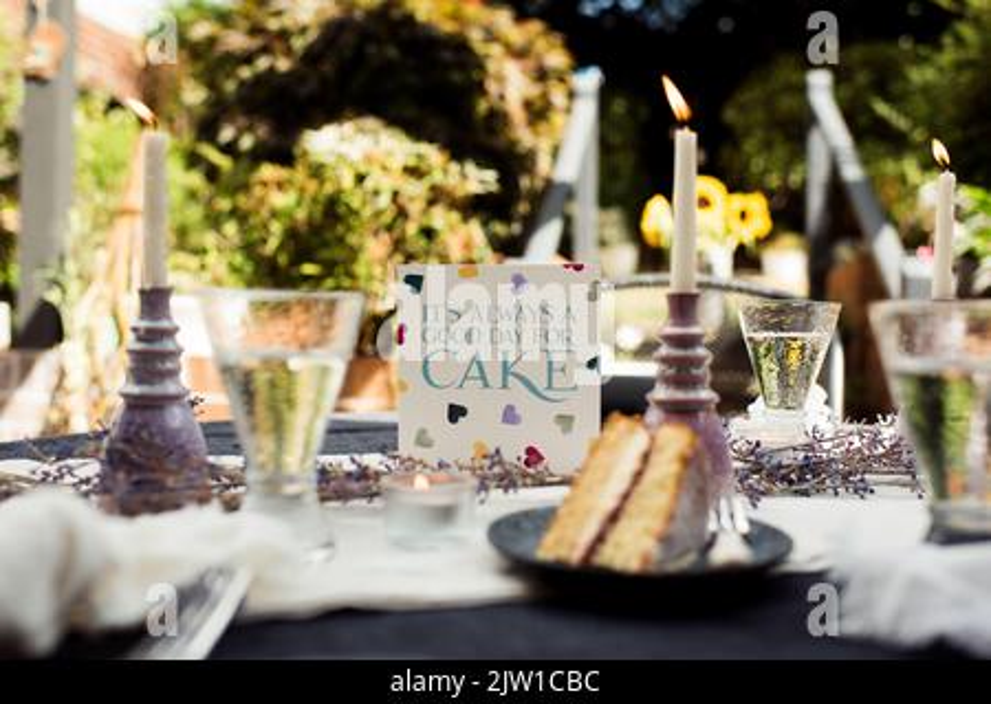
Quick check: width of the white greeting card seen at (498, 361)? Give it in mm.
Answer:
161 millimetres.
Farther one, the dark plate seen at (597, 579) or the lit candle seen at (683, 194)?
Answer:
The lit candle.
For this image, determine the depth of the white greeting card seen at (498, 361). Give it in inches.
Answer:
49.2 inches.
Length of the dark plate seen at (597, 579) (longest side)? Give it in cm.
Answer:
16.4 centimetres.
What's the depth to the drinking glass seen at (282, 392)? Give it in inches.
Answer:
39.3 inches.
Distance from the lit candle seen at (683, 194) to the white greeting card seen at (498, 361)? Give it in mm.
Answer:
213 millimetres.
